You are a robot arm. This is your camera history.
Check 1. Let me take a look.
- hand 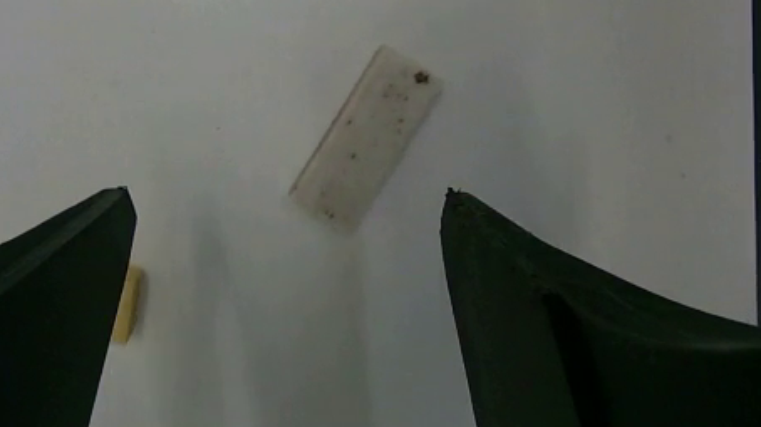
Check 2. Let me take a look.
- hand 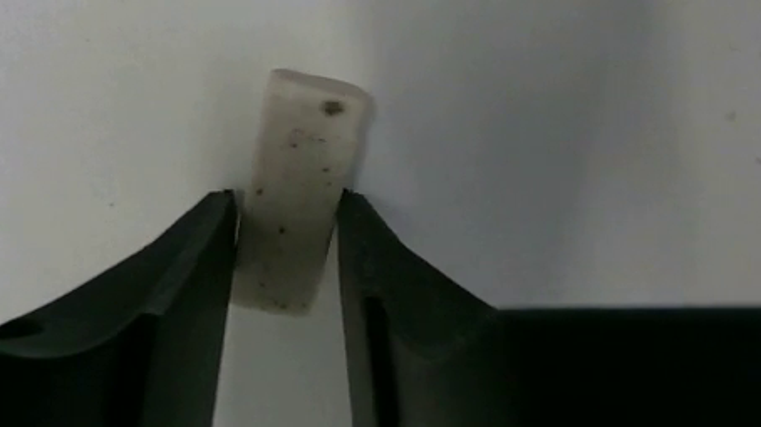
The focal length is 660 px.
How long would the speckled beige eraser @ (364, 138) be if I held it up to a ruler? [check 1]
0.056 meters

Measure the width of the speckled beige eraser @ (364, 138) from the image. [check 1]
0.024 meters

